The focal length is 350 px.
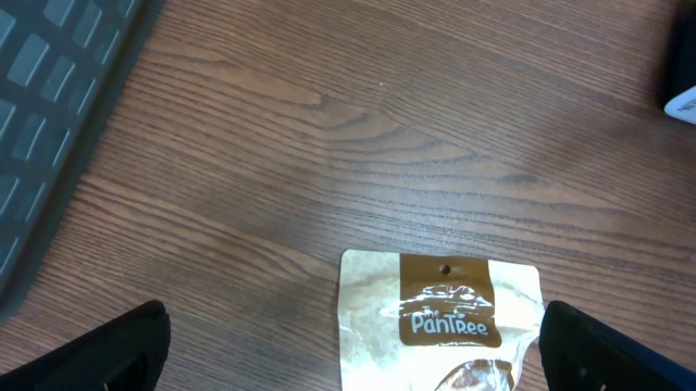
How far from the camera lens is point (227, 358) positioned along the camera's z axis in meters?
0.26

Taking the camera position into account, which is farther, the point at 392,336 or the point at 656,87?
the point at 656,87

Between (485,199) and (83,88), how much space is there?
29.2 cm

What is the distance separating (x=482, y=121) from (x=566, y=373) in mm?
242

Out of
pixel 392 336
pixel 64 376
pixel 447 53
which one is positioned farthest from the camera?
pixel 447 53

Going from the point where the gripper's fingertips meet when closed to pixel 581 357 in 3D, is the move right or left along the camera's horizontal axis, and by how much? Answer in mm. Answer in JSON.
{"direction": "right", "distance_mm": 49}

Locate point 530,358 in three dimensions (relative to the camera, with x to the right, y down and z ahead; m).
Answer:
(0.046, 0.042, 0.089)

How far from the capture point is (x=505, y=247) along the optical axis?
0.28 metres

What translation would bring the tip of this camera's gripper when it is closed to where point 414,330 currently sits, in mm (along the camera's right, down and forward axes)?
(46, 58, 146)

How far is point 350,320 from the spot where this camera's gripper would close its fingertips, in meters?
0.16

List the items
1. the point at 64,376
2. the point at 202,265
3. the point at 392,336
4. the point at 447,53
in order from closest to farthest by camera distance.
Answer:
the point at 64,376
the point at 392,336
the point at 202,265
the point at 447,53

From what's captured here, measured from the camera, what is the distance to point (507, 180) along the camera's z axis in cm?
28.5

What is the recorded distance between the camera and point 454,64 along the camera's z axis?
0.29m

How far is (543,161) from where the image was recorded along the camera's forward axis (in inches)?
11.36

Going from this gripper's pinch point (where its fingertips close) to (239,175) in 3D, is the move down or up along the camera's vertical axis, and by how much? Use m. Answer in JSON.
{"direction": "up", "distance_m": 0.050}

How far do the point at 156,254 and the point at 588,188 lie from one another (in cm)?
34.6

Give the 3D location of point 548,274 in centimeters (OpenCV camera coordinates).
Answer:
(15.8, 6.2, 27.8)

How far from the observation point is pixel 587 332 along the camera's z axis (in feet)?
0.23

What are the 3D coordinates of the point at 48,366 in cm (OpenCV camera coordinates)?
(-5.3, 3.0, 6.1)

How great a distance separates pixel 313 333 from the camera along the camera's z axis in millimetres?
262

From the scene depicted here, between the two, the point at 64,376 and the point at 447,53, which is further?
the point at 447,53

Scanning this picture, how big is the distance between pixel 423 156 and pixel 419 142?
1.2cm

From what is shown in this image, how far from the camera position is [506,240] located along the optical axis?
0.28 metres

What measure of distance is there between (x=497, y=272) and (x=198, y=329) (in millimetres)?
228

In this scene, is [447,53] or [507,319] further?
[447,53]

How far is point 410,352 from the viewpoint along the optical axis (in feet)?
0.78

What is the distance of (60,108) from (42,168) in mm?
38
